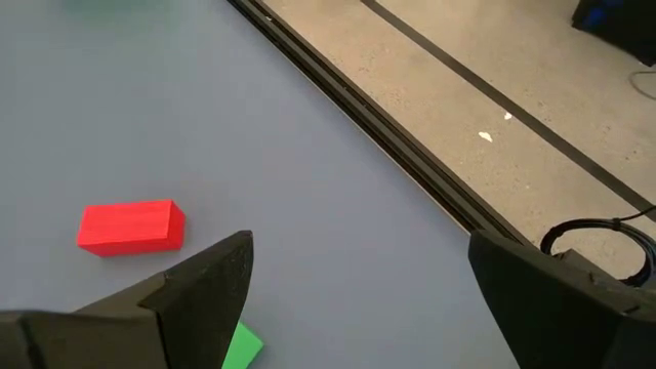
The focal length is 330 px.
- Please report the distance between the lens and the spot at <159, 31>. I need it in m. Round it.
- Somewhere near 0.36 meters.
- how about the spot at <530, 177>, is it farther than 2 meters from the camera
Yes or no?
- no
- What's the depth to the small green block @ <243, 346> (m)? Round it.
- 0.21 meters, roughly.
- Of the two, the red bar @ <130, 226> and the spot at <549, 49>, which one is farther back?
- the spot at <549, 49>
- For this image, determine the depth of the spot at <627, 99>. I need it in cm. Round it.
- The spot at <627, 99> sits about 155 centimeters away.
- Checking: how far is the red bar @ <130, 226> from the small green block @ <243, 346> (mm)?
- That's roughly 114 millimeters.
